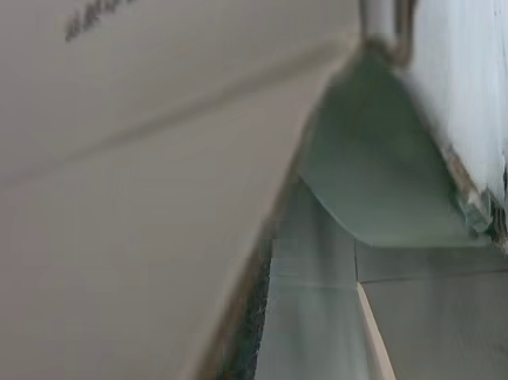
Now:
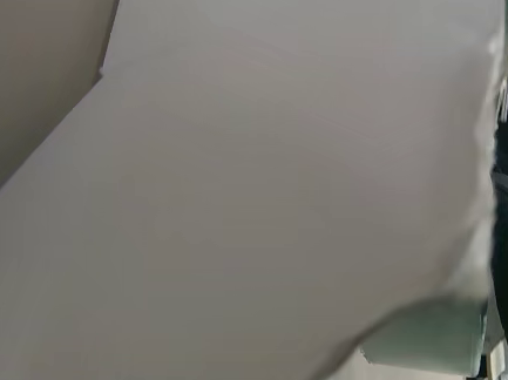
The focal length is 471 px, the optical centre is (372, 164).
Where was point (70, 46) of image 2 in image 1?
out of view
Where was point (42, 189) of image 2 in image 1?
out of view
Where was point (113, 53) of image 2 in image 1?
out of view
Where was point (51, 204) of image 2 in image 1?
out of view
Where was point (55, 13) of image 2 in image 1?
out of view
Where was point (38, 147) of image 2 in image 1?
out of view
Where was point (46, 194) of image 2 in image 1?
out of view
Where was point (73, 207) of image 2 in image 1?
out of view
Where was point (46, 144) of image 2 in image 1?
out of view
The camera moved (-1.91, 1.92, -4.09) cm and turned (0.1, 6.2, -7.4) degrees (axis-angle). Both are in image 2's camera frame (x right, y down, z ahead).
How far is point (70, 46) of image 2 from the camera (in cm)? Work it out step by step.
Match in image 1: out of view, so can't triangulate
Depth ≈ 9.7 cm
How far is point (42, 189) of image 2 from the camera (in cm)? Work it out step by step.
Match in image 1: out of view, so can't triangulate
Depth ≈ 7.9 cm
